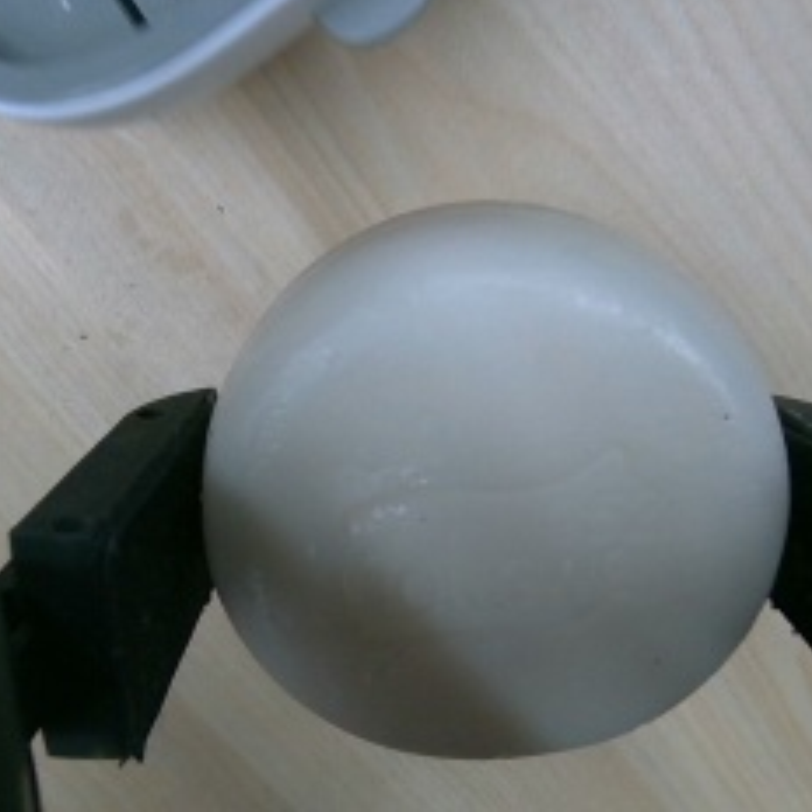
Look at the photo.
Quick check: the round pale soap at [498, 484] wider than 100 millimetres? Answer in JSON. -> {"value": false}
